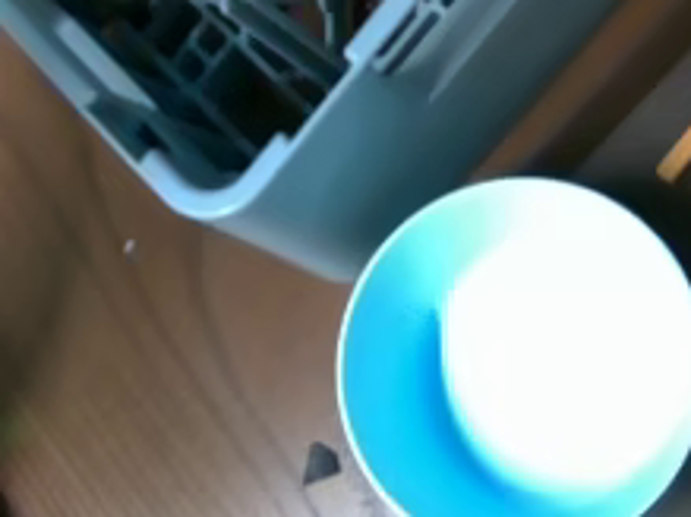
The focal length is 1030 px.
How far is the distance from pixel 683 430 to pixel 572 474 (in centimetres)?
5.5

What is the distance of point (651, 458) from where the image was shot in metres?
0.31

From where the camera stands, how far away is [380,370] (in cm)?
35.3

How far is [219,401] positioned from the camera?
41.5 centimetres

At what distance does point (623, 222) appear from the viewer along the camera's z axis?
310 millimetres

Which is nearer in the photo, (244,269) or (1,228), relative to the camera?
(244,269)

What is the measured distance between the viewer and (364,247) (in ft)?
1.20

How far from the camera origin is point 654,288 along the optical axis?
31.4 cm

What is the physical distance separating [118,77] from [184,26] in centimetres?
6.9

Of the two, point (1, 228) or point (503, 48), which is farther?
point (1, 228)

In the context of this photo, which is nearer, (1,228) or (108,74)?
(108,74)

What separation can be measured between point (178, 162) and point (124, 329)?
0.421 ft

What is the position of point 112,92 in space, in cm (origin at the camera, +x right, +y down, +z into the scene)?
(-7.6, -5.3, 34.5)

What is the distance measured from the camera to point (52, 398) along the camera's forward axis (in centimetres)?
45.0

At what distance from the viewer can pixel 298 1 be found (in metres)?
0.42

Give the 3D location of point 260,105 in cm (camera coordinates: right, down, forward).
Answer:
(-3.3, -6.0, 41.3)

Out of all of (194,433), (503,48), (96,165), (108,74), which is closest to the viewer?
(503,48)

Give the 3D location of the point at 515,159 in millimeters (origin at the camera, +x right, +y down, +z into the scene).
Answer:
(62, -36, 374)

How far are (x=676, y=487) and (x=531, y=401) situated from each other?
0.06m

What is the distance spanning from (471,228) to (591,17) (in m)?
0.09

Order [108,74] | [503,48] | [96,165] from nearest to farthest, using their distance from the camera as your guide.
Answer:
[503,48]
[108,74]
[96,165]

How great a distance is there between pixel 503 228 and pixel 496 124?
4.2 cm

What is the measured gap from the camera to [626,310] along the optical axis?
0.33 metres
